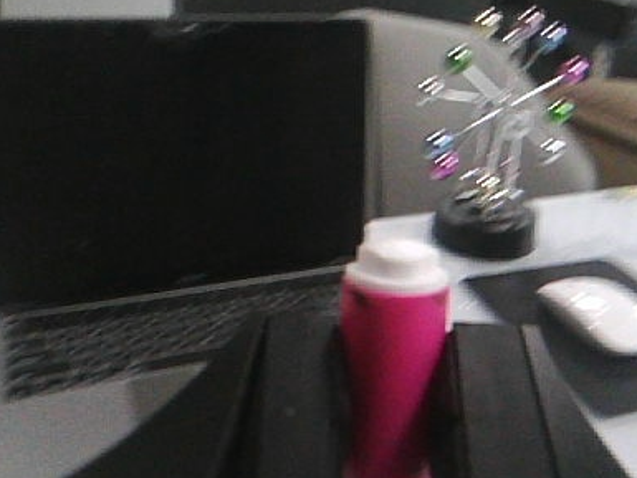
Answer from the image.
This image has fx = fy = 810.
Locate a smooth magenta marker and estimate the distance from the camera (millimeters).
<394, 430>, 108 millimetres

In this picture, how far from the camera is pixel <149, 212> (millimeters)? Digits only.
645

